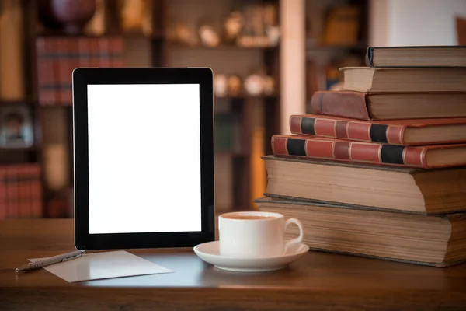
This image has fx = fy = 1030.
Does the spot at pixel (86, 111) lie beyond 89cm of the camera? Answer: Yes
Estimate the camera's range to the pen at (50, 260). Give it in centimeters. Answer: Roughly 133.7cm
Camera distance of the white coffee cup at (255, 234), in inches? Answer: Roughly 50.7in
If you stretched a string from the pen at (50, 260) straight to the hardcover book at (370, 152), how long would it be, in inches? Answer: Roughly 17.2in
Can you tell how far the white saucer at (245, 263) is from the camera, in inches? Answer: Roughly 50.0in
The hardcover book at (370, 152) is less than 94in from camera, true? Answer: Yes
